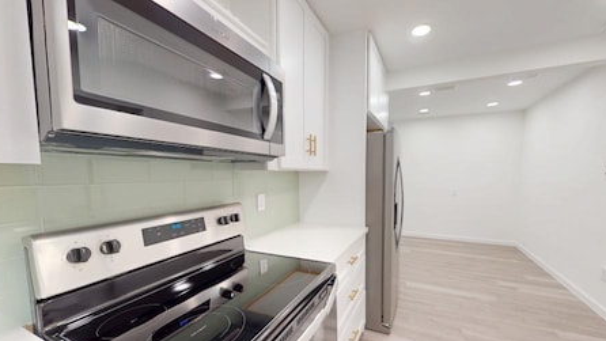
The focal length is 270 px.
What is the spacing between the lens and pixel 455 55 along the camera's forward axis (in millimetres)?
2434

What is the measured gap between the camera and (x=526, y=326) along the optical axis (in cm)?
200

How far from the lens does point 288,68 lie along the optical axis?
1565mm

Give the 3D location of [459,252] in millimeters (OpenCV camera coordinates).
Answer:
(2578, 1333, 3982)

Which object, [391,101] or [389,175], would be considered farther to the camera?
[391,101]

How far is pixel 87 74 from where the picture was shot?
2.09ft

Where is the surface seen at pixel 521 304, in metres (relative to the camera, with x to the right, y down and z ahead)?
(2.19, 1.34, 2.34)

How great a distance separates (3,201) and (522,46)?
10.8 feet

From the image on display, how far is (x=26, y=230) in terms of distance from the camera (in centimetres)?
83

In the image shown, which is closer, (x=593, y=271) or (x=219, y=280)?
(x=219, y=280)

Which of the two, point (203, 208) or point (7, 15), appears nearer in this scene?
point (7, 15)

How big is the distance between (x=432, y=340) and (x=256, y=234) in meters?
1.62

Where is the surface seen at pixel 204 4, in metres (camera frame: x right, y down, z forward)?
(-0.32, -0.56, 1.01)

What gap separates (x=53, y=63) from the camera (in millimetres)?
586

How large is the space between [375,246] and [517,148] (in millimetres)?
3925

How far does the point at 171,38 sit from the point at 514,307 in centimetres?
331

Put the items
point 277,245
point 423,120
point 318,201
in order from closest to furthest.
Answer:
1. point 277,245
2. point 318,201
3. point 423,120

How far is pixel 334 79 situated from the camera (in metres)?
2.16

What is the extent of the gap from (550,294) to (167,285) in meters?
3.65

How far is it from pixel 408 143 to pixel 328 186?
3.52 metres

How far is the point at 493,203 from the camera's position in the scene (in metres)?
4.39

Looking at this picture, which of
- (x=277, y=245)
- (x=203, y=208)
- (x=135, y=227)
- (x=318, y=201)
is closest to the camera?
(x=135, y=227)

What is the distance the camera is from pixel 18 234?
2.69 feet
